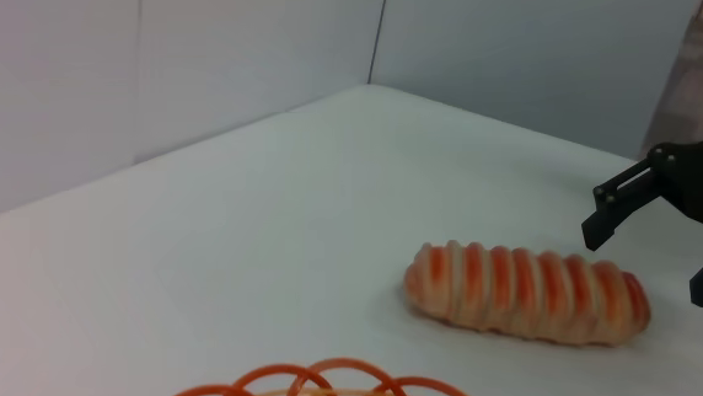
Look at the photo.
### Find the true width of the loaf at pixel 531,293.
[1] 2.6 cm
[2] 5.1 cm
[2] 5.1 cm

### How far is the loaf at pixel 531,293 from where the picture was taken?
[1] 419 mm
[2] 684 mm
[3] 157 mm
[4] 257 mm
[1] 419 mm

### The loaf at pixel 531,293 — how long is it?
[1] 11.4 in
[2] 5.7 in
[2] 5.7 in

